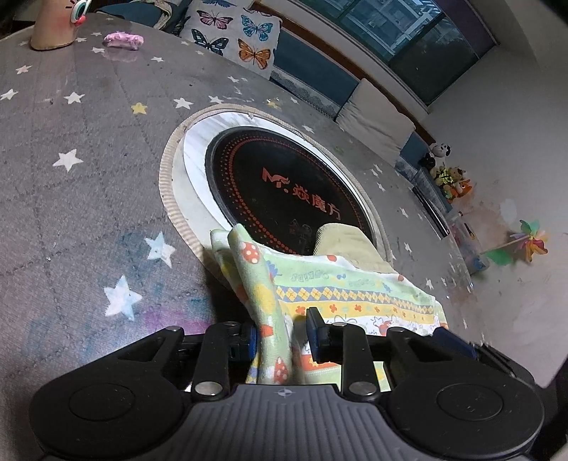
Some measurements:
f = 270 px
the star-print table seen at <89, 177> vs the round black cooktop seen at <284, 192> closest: the star-print table
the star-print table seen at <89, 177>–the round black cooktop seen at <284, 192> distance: 196 millimetres
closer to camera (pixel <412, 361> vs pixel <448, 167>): pixel <412, 361>
